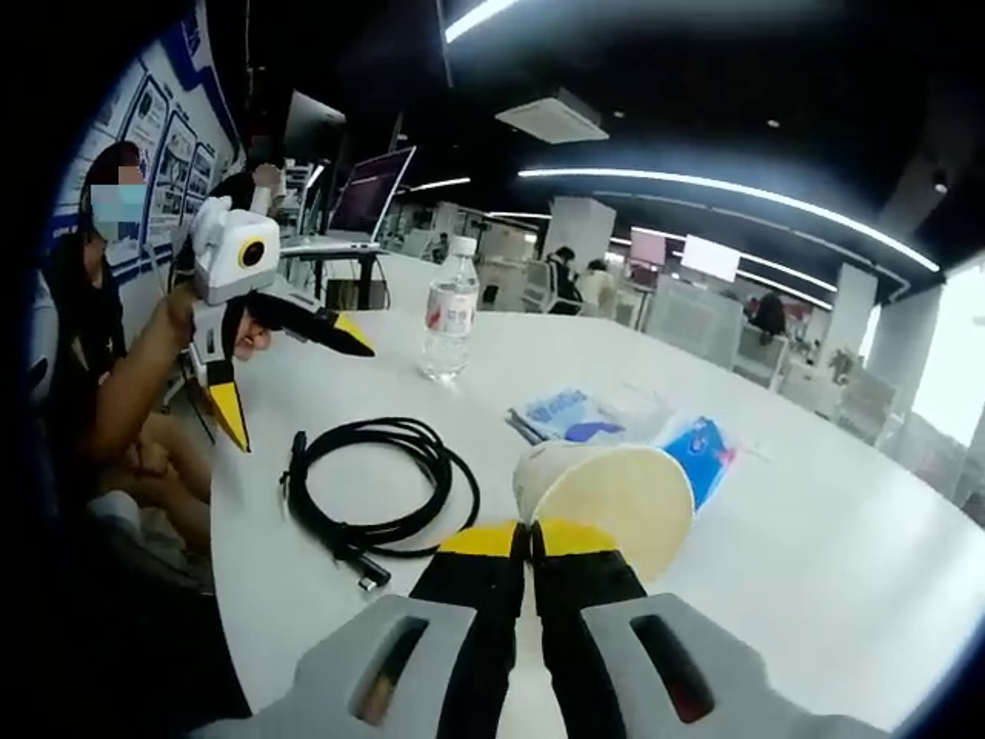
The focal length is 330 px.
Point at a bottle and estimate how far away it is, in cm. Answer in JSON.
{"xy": [453, 299], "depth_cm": 35.8}
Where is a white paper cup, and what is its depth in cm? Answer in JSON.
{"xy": [627, 491], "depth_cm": 11.6}
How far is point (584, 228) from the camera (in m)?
4.463
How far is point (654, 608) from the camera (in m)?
0.054
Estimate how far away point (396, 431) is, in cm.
28.1
